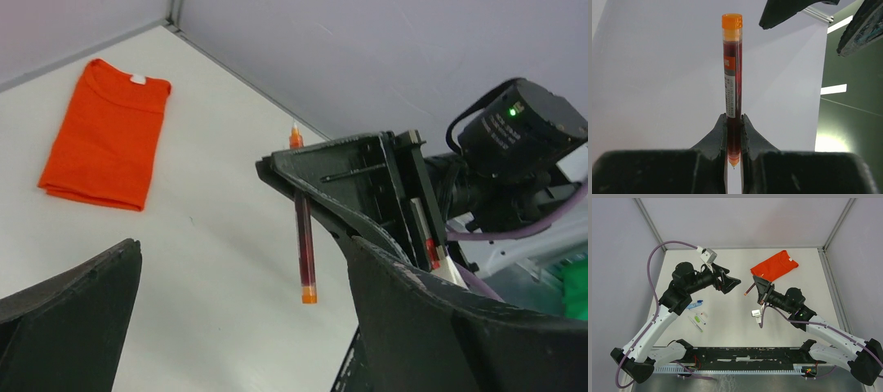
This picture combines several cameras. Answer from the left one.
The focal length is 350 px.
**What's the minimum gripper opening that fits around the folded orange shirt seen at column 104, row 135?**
15 centimeters

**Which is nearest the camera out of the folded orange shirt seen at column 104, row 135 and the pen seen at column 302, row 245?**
the pen

